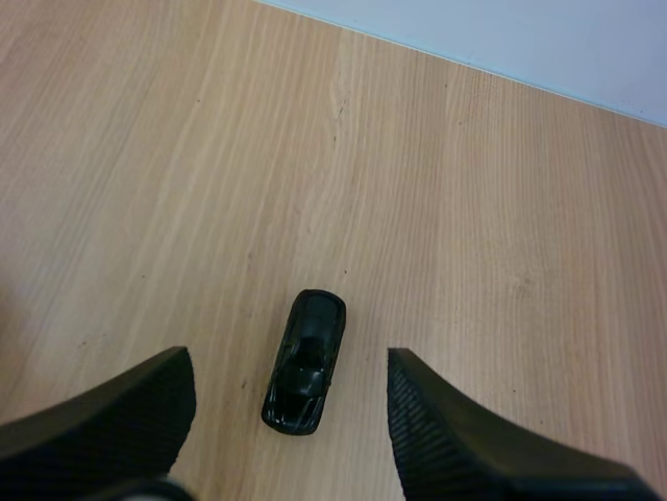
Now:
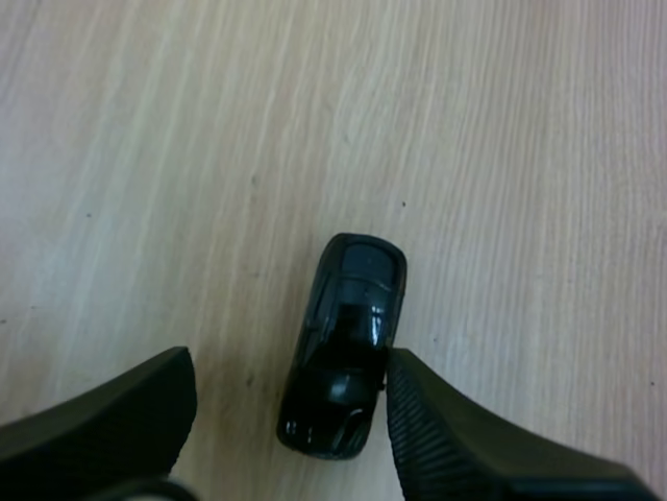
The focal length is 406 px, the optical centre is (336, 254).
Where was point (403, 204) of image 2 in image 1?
[345, 271]
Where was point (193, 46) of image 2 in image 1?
[214, 174]
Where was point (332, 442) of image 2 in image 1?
[298, 422]
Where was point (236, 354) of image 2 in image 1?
[235, 367]
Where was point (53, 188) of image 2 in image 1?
[122, 259]
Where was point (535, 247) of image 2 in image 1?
[432, 300]
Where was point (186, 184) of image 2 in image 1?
[206, 257]
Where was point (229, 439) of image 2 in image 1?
[228, 425]
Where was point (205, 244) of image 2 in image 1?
[217, 296]
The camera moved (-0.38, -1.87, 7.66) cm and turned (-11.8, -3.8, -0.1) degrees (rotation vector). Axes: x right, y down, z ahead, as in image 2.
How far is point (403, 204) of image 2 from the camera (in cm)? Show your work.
In image 1: (345, 271)
Lens distortion: small
Corrected for the turn = (345, 271) rotated by (11.8, 3.8, 0.1) degrees = (372, 187)
Parallax in x = 372 − 403 = -31 px
Pixels from centre = 372 − 336 = 36 px
Depth = (focal length × move right − pixels from centre × move ahead) / parallax = (406 × (-0.38) − 36 × 7.66) / (-31) = (-154.28 − 275.76) / (-31) = -430.04 / (-31) = 13.9 cm
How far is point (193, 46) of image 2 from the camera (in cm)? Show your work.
In image 1: (214, 174)
Lens distortion: small
Corrected for the turn = (214, 174) rotated by (11.8, 3.8, 0.1) degrees = (236, 84)
Parallax in x = 236 − 193 = 43 px
Pixels from centre = 236 − 336 = -100 px
Depth = (focal length × move right − pixels from centre × move ahead) / parallax = (406 × (-0.38) − (-100) × 7.66) / 43 = (-154.28 − (-766)) / 43 = 611.72 / 43 = 14.2 cm
